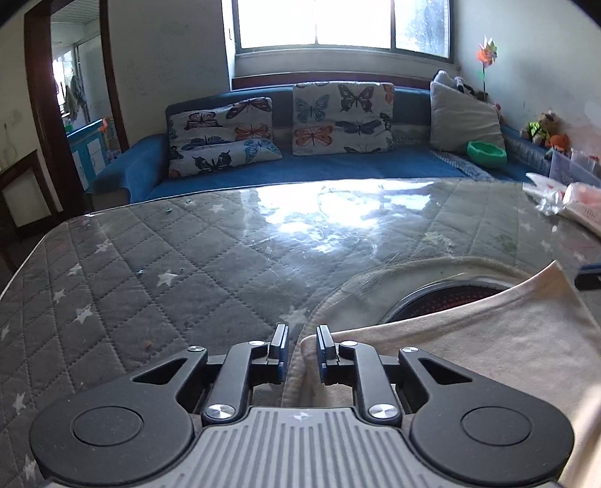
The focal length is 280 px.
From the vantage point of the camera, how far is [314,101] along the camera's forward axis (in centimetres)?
138.9

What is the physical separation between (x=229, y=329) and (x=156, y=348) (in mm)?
63

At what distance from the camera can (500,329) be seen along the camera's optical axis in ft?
0.603

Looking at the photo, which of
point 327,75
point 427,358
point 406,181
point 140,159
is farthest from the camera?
point 327,75

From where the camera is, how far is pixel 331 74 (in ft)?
5.543

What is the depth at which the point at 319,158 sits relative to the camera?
138.8cm

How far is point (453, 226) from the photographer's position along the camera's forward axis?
0.301 metres

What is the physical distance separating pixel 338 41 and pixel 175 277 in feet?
8.447

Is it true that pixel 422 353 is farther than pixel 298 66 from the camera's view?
No

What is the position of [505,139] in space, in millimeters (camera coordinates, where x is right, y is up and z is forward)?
(1418, 873, 1429)

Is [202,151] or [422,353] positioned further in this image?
[202,151]

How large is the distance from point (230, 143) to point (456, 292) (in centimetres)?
141.5

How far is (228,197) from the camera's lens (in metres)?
0.373

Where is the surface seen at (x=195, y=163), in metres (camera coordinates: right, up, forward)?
(-0.541, 0.510, 1.281)

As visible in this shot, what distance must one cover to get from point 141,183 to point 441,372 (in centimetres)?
133.7

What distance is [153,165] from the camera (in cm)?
120.8

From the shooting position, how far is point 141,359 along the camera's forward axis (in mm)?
182

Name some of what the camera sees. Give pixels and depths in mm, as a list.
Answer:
- green bowl [486, 152]: 1241 mm
- quilted grey table cover [150, 270]: 262 mm
- blue sofa [300, 165]: 1315 mm
- cream garment [488, 349]: 172 mm
